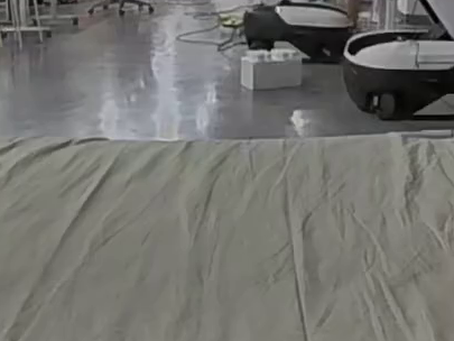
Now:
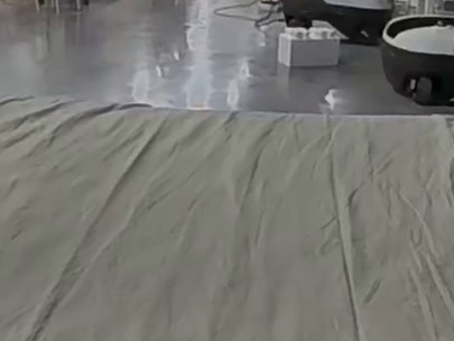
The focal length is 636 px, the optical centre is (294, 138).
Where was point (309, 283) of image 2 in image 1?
[262, 310]
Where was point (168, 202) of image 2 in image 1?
[123, 236]
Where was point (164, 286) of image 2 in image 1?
[118, 321]
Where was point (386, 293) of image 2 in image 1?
[338, 316]
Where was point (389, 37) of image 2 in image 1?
[350, 55]
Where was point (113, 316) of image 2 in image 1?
out of view
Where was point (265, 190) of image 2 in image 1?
[219, 219]
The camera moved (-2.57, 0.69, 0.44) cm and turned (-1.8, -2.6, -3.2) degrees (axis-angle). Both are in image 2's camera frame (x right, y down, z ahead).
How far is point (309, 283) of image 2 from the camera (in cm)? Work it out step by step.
Same point in image 1: (262, 310)
Lens distortion: too large to triangulate
Depth by eye ≈ 56.1 cm
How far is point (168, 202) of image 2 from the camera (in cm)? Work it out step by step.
Same point in image 1: (123, 236)
Lens distortion: too large to triangulate
Depth by eye ≈ 69.5 cm
